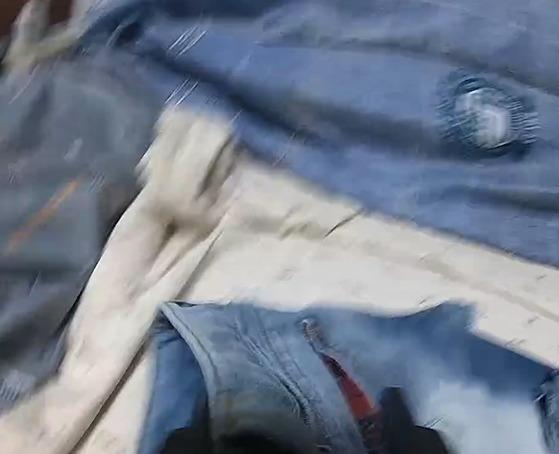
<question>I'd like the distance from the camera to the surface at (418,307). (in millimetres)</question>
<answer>330 millimetres</answer>
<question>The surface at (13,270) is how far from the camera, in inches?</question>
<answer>8.5 inches</answer>
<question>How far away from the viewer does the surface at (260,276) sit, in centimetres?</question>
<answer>33.4 centimetres</answer>
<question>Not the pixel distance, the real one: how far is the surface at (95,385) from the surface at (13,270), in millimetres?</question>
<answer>102 millimetres</answer>
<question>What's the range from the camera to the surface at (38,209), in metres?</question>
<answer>0.243 metres</answer>
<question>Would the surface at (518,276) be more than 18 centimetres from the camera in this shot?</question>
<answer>Yep</answer>
